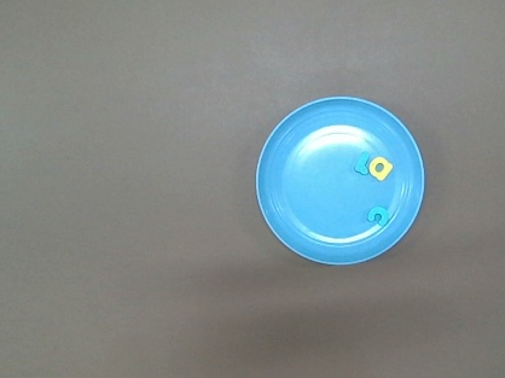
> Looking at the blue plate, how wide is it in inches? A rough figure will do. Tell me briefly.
In reality, the blue plate is 8 inches wide.
